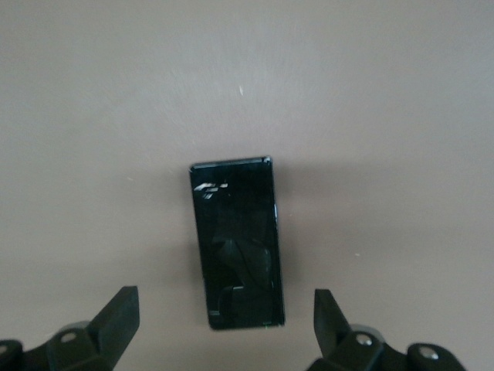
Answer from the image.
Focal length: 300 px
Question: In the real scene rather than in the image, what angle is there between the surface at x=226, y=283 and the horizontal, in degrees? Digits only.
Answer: 1

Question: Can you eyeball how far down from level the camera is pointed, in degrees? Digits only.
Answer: 81

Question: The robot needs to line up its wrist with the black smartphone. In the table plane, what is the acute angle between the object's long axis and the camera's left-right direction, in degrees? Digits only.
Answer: 85

